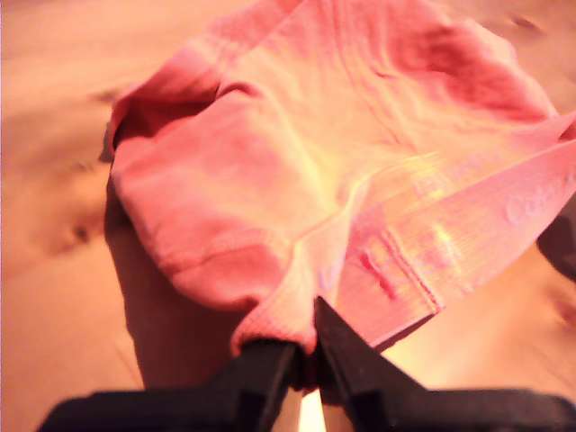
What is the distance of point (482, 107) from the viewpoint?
0.28 m

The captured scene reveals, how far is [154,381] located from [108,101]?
0.17 meters

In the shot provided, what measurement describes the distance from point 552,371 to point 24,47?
35.6cm

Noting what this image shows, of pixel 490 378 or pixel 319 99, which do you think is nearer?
pixel 490 378

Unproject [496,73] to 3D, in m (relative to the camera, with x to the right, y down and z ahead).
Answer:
(0.134, -0.103, 0.278)

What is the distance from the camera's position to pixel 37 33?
267 mm

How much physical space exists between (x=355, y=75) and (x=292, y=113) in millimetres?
62

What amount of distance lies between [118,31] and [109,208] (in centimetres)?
15.3

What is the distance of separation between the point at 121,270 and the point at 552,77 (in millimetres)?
395

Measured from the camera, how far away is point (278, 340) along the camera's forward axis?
99 mm

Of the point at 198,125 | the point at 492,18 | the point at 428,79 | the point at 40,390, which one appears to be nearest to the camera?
the point at 40,390

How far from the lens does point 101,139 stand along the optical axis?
0.747 feet

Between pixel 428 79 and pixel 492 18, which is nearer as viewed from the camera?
pixel 428 79

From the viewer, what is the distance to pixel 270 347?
0.10 m

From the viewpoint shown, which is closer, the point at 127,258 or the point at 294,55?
the point at 127,258

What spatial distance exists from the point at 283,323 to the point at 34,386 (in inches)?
4.63

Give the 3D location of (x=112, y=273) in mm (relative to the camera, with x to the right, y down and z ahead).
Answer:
(-84, 22, 185)

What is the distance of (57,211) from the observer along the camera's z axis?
0.20 metres

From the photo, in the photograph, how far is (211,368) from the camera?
6.72 inches

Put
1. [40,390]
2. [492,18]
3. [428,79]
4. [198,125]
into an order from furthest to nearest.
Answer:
[492,18] → [428,79] → [198,125] → [40,390]

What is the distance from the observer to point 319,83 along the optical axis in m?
0.27

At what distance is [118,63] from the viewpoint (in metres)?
0.27

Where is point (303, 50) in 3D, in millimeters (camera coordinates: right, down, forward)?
(4, -115, 270)
